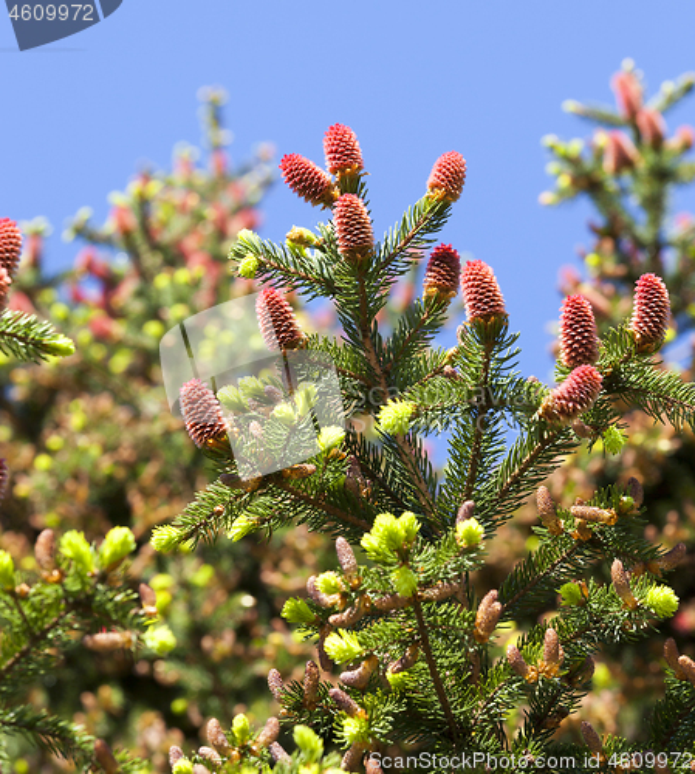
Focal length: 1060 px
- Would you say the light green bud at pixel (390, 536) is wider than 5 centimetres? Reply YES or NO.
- NO.
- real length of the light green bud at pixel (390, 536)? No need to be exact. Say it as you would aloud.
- Three centimetres.
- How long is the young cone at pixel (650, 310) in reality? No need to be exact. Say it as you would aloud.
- Five centimetres.
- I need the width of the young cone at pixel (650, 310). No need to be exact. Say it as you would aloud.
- Two centimetres.
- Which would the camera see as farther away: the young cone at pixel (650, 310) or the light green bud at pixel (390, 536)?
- The young cone.
